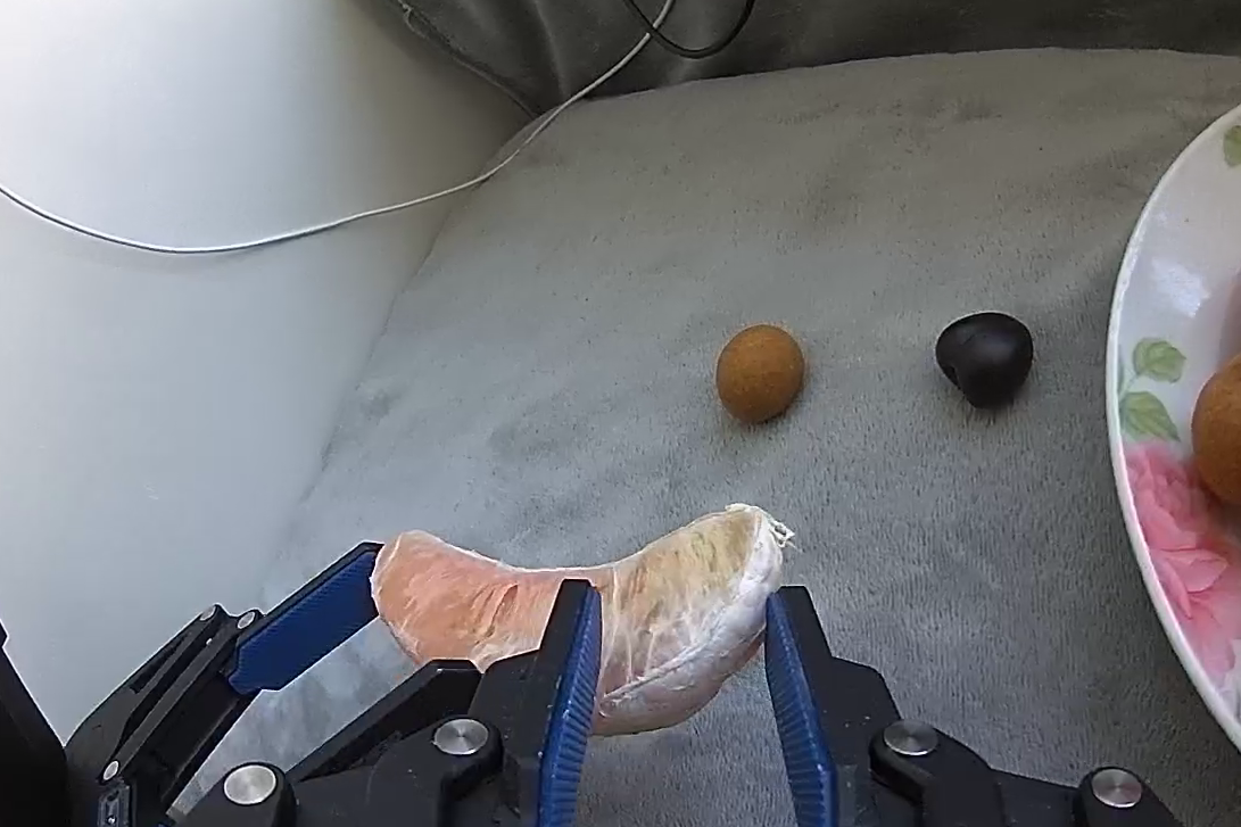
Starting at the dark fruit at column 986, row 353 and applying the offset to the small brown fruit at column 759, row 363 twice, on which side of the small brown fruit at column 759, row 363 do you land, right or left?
left
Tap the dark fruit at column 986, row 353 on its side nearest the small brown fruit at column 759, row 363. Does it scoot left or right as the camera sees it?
right
